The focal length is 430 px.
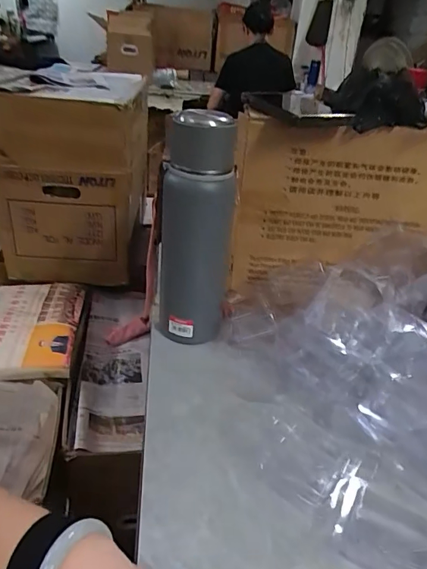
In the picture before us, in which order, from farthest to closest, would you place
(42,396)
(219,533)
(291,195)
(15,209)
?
(15,209) → (42,396) → (291,195) → (219,533)

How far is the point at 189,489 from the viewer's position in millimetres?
386

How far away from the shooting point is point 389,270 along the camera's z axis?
516 mm

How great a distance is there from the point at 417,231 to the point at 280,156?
20.3 cm

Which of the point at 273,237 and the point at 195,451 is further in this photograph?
the point at 273,237

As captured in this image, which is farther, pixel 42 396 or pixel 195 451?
pixel 42 396

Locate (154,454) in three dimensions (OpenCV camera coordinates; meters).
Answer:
(-0.056, 0.161, 0.411)

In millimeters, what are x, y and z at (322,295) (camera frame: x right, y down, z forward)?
(129, 13, 514)

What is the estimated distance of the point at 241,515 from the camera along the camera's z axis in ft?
1.214

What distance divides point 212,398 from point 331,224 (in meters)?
0.271

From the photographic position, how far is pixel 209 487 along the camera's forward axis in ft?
1.278

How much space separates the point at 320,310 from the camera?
507mm

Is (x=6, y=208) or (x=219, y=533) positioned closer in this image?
(x=219, y=533)

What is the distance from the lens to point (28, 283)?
1.188 meters

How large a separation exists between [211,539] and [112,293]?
1.012 m

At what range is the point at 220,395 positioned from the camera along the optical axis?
491 mm

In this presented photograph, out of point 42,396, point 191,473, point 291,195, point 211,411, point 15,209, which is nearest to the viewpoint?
point 191,473

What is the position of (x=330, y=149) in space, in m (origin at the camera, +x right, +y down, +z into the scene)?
(0.139, -0.159, 0.513)

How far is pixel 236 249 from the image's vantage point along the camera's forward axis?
0.599 meters

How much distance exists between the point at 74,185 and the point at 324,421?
2.774 ft

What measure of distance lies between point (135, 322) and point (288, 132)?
77.2 centimetres

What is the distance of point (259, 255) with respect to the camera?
0.596 m

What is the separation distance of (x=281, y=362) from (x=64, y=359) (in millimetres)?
602
